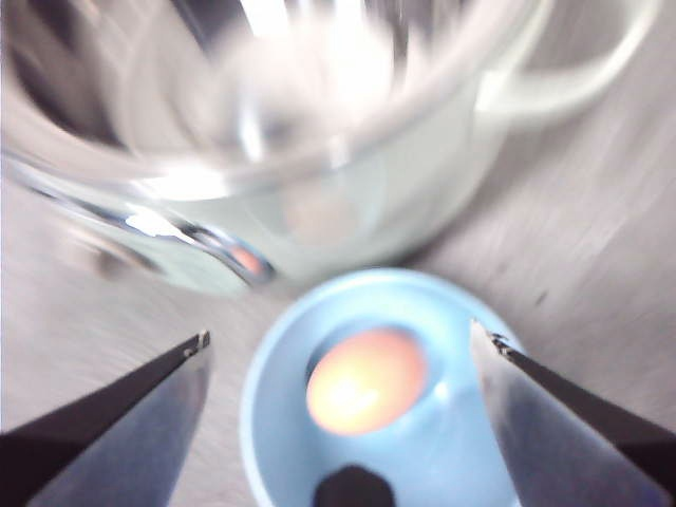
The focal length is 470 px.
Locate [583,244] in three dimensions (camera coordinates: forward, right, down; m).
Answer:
(0.259, 0.128, -0.004)

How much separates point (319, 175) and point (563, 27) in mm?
236

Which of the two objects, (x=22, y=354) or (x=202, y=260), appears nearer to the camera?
(x=202, y=260)

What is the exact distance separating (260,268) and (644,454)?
14.9 cm

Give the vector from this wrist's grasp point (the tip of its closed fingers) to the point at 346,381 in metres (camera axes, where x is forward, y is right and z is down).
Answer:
(0.089, 0.000, 0.035)

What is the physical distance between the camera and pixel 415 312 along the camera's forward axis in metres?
0.229

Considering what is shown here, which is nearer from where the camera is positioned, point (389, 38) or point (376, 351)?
point (376, 351)

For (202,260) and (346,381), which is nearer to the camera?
(202,260)

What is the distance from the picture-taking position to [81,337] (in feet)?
0.922

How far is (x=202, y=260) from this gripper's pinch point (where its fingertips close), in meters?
0.074

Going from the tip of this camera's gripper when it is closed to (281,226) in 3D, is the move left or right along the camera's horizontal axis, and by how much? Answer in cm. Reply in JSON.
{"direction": "left", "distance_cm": 2.3}

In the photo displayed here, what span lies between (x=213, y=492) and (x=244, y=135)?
0.647ft

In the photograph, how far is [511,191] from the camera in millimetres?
272

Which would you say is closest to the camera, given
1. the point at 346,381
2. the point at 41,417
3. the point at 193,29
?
the point at 41,417

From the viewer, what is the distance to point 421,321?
232mm

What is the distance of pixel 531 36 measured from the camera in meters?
0.156

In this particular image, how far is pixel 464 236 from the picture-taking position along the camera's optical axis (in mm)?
268

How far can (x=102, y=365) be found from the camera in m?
0.275

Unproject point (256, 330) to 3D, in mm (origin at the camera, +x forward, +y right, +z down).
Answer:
(270, -51, 44)

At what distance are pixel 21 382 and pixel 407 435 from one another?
0.223m

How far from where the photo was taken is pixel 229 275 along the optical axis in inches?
7.48

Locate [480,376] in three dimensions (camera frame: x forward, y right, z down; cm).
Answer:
(11.5, 3.2, 3.0)

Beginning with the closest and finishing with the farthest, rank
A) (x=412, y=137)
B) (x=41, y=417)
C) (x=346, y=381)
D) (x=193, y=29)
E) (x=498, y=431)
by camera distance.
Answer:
(x=41, y=417) → (x=498, y=431) → (x=412, y=137) → (x=346, y=381) → (x=193, y=29)

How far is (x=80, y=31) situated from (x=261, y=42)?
10.9cm

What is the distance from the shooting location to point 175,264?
19.1cm

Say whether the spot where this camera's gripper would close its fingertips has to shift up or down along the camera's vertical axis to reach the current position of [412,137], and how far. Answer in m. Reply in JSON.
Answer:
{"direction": "up", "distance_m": 0.062}

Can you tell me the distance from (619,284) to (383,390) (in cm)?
13.8
